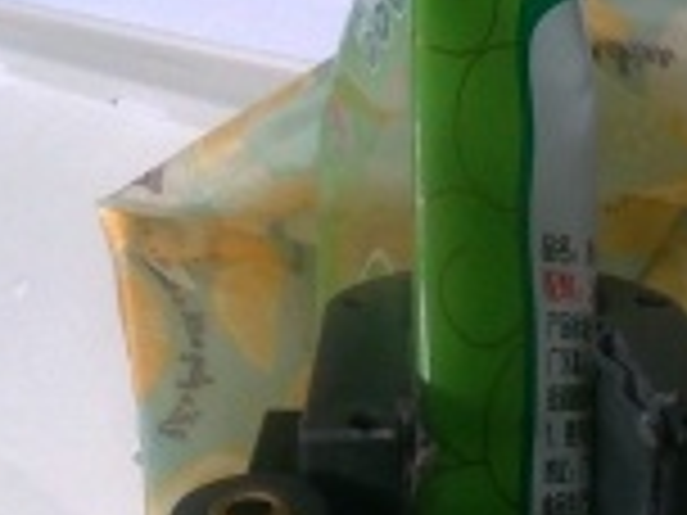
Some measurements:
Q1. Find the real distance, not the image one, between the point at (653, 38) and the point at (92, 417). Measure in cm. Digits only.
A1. 24.7

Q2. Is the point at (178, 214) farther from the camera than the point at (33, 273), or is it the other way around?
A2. point at (33, 273)

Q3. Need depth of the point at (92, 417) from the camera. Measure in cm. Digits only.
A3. 34.5

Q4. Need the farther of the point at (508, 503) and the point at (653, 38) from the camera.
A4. point at (653, 38)

